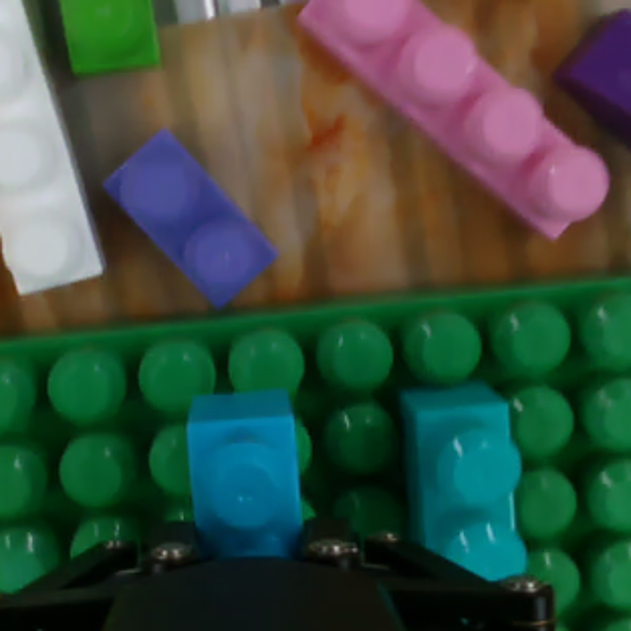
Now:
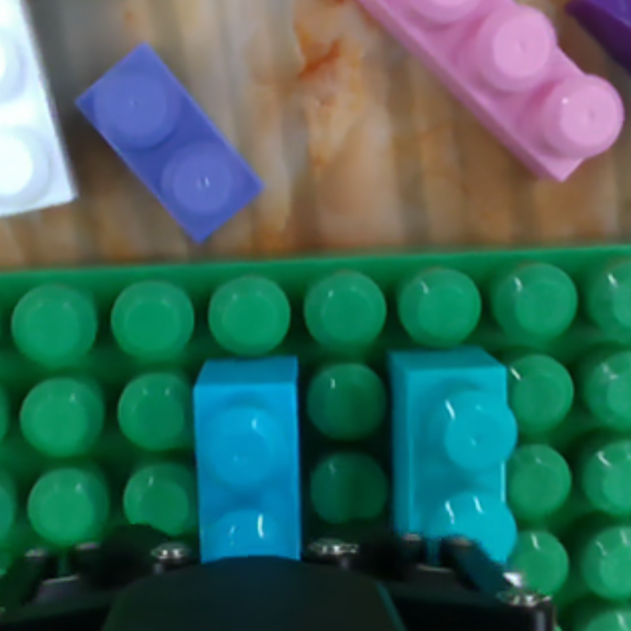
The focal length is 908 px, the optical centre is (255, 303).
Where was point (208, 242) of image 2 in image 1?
[228, 306]
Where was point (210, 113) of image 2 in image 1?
[225, 186]
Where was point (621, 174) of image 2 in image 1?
[611, 227]
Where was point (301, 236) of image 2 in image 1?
[313, 296]
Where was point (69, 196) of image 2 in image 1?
[99, 269]
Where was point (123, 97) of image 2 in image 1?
[148, 183]
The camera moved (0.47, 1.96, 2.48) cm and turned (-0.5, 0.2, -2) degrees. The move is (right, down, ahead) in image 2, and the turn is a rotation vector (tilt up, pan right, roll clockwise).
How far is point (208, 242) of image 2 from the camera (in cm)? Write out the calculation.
In image 1: (228, 306)
Lens distortion: small
Without the rotation = (228, 306) rotated by (0.5, -0.2, 2) degrees = (225, 297)
Disparity in y = 297 - 242 = 55 px
Pixels from centre = 297 - 303 = -6 px
Depth = (focal length * move down - pixels from centre * move ahead) / disparity = (908 * 1.96 - (-6) * 2.48) / 55 = (1779.68 - (-14.88)) / 55 = 1794.56 / 55 = 32.6 cm
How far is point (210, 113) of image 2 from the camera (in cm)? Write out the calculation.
In image 1: (225, 186)
Lens distortion: small
Without the rotation = (225, 186) rotated by (0.5, -0.2, 2) degrees = (226, 177)
Disparity in y = 177 - 113 = 64 px
Pixels from centre = 177 - 303 = -126 px
Depth = (focal length * move down - pixels from centre * move ahead) / disparity = (908 * 1.96 - (-126) * 2.48) / 64 = (1779.68 - (-312.48)) / 64 = 2092.16 / 64 = 32.7 cm
